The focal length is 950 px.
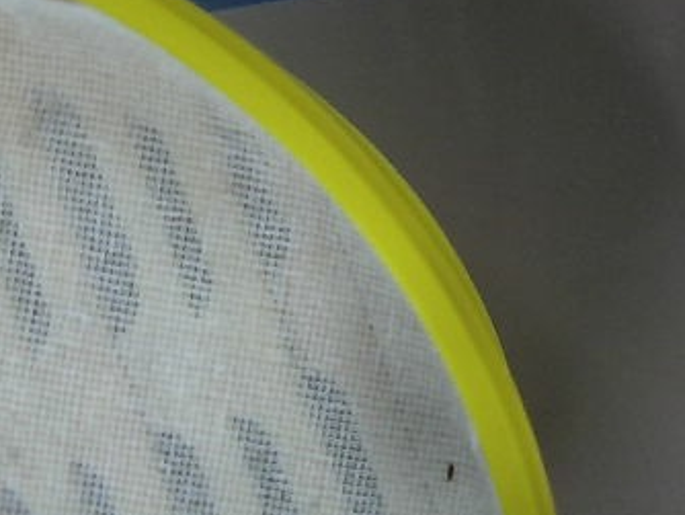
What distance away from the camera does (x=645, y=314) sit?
9.97 inches

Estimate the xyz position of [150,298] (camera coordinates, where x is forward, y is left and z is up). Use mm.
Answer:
(173, 33, -7)

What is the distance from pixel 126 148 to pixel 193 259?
0.072ft

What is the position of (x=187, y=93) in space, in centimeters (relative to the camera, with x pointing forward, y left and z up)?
(16.2, 2.6, 2.7)

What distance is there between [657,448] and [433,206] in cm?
9.1

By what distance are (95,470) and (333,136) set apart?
0.281ft

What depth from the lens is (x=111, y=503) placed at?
180 mm

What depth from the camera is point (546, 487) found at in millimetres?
129

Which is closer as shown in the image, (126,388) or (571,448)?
(126,388)

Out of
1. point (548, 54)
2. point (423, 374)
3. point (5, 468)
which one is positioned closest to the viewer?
point (423, 374)

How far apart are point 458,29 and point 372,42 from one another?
24mm

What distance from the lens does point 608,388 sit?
25.5 cm

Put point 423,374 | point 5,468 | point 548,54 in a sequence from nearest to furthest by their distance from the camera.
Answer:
point 423,374
point 5,468
point 548,54

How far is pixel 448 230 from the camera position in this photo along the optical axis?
0.259 m

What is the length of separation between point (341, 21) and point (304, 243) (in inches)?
4.52

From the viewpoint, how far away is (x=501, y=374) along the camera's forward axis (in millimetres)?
130

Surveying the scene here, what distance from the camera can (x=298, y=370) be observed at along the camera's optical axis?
168 millimetres

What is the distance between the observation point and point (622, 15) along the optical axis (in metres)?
0.251

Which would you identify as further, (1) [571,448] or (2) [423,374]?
(1) [571,448]

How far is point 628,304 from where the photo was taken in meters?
0.254

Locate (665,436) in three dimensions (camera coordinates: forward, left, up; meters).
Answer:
(0.254, -0.089, -0.049)

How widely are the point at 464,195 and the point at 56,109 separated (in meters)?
0.122

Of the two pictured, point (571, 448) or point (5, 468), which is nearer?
point (5, 468)
